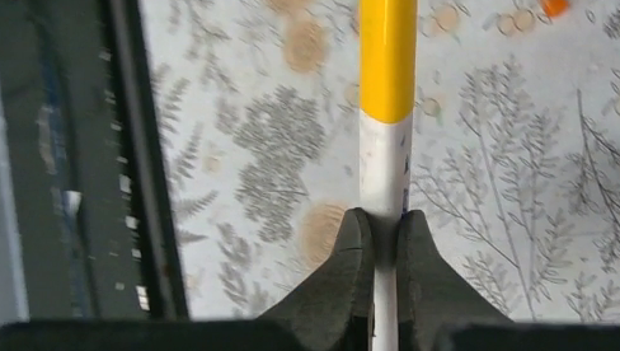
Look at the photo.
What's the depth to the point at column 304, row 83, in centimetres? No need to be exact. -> 30 centimetres
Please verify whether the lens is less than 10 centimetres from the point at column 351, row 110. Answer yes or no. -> No
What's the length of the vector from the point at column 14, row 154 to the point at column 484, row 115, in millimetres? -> 358 millimetres
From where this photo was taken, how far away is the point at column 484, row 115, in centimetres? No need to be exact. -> 25 centimetres
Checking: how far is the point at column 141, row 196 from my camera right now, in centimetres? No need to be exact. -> 38 centimetres
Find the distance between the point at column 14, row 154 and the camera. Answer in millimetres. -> 442 millimetres
